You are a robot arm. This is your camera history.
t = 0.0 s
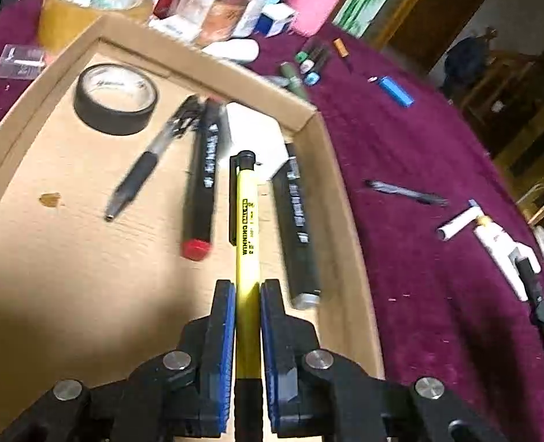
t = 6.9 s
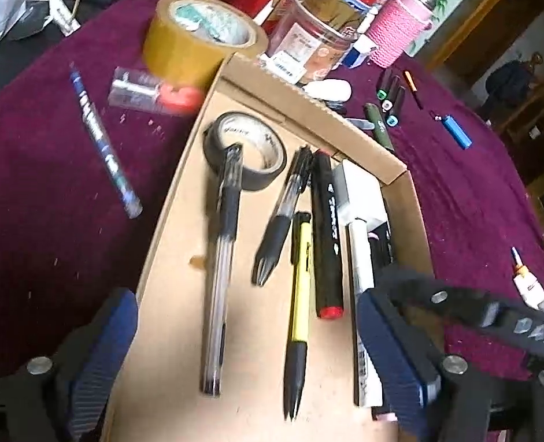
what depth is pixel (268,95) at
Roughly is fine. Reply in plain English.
Pixel (268,95) appears at a camera distance of 283 mm.
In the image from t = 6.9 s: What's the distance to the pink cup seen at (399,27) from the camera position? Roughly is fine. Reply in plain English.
The camera depth at the pink cup seen at (399,27) is 507 mm.
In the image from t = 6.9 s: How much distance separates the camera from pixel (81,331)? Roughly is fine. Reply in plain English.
Measured from the camera, pixel (81,331) is 85 mm away.
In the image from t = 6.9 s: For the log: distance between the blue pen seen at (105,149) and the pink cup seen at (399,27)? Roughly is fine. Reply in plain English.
The distance of the blue pen seen at (105,149) from the pink cup seen at (399,27) is about 522 mm.
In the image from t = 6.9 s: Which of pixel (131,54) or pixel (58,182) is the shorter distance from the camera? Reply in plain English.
Looking at pixel (131,54) and pixel (58,182), what sits nearer the lens is pixel (58,182).
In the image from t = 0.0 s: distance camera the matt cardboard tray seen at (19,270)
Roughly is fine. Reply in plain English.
Along the camera's viewing axis, the matt cardboard tray seen at (19,270) is 134 mm out.
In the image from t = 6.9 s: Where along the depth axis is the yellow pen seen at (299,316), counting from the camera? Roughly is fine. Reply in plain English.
The distance between the lens and the yellow pen seen at (299,316) is 210 mm.
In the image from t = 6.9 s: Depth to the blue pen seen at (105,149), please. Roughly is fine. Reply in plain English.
Along the camera's viewing axis, the blue pen seen at (105,149) is 209 mm out.
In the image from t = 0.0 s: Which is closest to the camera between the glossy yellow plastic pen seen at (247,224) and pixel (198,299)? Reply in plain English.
For the glossy yellow plastic pen seen at (247,224) versus pixel (198,299), closer to the camera is the glossy yellow plastic pen seen at (247,224).
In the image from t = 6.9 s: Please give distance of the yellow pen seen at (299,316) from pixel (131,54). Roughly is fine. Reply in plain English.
The Euclidean distance from the yellow pen seen at (299,316) to pixel (131,54) measures 259 mm.
